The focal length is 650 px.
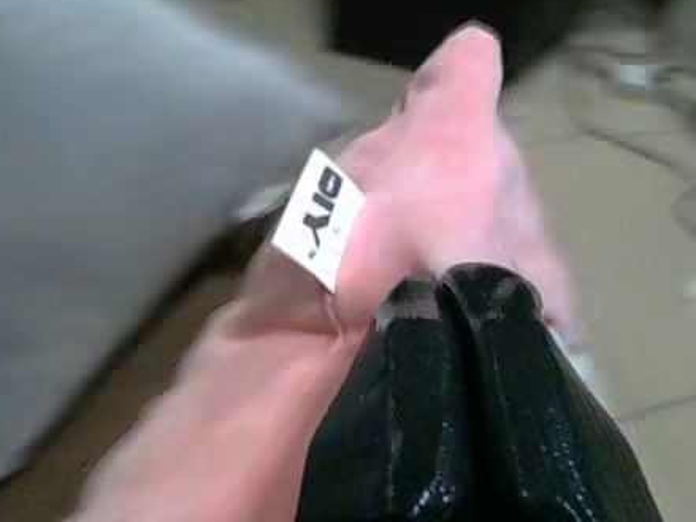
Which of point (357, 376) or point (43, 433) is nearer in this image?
point (357, 376)

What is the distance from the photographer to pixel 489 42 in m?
0.181

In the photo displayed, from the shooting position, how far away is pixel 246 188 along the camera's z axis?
0.386 m

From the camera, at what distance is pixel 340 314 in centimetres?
12.4

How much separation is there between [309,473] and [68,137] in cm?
29.5

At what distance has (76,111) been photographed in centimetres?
32.2

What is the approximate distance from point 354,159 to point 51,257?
217 mm

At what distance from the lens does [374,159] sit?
14.8 centimetres

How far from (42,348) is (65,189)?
0.078 meters

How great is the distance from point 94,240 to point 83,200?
20 millimetres

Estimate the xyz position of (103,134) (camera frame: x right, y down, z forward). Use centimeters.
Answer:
(-12.0, -6.3, 32.6)

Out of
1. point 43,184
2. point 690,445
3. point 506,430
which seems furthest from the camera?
point 690,445

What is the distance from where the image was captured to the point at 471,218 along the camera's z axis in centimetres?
12.7

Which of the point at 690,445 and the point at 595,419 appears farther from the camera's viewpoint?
the point at 690,445

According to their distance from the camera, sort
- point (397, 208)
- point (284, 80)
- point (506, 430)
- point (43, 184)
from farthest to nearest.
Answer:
point (284, 80)
point (43, 184)
point (397, 208)
point (506, 430)

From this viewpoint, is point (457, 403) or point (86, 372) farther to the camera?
point (86, 372)

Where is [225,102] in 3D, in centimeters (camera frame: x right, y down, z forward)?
(-6.8, -8.9, 36.7)

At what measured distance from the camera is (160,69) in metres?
0.349

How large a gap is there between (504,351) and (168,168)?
11.89 inches

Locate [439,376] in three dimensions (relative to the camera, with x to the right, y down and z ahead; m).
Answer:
(0.010, 0.012, 0.068)

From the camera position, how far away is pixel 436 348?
0.073 m

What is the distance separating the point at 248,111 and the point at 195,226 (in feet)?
0.237

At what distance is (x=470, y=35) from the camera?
0.608 ft
